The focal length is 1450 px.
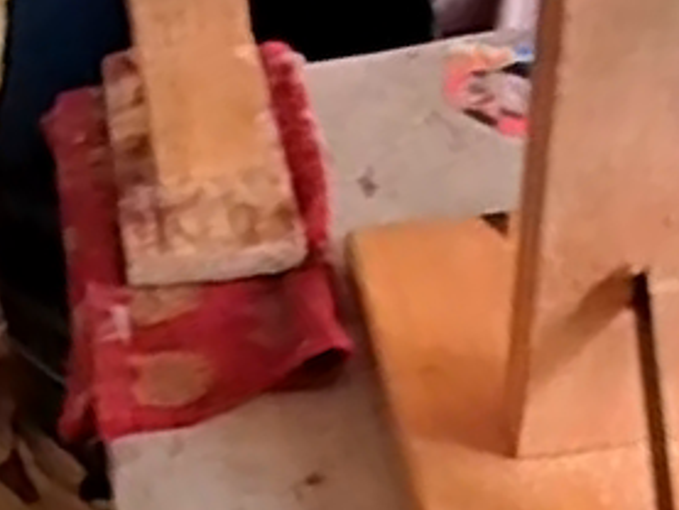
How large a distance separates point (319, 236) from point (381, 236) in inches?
1.53

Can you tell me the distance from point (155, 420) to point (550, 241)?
18.3cm

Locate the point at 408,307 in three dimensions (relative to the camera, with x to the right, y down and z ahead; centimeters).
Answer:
(2.6, 2.0, 55.4)

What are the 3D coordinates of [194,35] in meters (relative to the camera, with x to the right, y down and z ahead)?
(-0.056, -0.085, 0.555)

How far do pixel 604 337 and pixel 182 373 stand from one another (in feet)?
0.54

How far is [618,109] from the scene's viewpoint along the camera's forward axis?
0.40 metres

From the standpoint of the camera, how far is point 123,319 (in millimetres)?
572

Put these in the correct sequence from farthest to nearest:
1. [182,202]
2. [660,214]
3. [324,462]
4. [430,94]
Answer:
[430,94] > [182,202] > [324,462] > [660,214]

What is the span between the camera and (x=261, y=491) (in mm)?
519

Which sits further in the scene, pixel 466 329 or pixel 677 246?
pixel 466 329

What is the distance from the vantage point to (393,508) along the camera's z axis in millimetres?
509

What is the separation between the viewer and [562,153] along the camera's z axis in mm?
402

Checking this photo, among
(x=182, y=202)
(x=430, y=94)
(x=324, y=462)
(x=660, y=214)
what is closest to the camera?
(x=660, y=214)

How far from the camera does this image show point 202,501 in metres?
0.52

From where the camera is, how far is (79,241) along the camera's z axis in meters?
0.62

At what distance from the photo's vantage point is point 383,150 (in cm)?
66.5

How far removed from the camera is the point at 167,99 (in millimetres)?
571

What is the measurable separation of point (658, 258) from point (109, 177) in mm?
276

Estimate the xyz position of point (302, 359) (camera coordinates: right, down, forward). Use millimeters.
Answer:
(-14, 39, 542)

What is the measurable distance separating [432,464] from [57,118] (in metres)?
0.28

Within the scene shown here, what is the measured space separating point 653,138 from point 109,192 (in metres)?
0.29

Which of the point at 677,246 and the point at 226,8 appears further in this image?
the point at 226,8

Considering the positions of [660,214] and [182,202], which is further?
[182,202]
